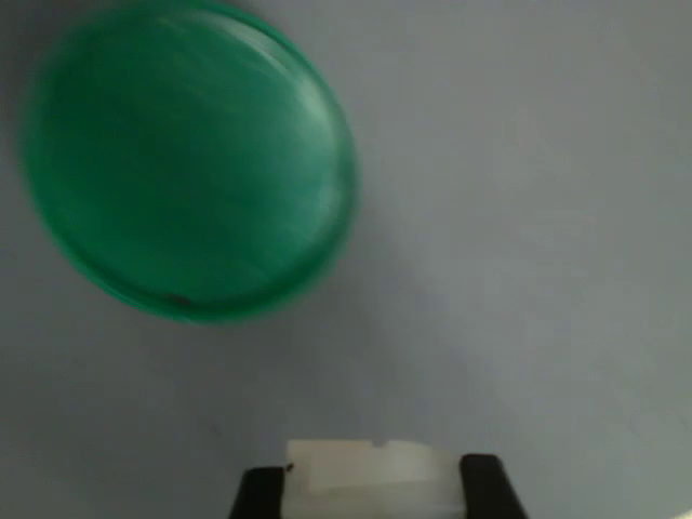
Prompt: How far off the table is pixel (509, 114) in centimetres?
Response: 0.0 cm

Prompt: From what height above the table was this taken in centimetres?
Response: 18.4 cm

